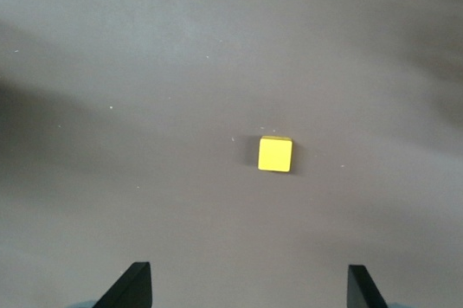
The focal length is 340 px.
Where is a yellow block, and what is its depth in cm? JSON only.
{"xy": [275, 149], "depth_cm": 53.1}
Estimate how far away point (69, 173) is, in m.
0.604
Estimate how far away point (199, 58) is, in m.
0.559
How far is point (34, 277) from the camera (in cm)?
64.0
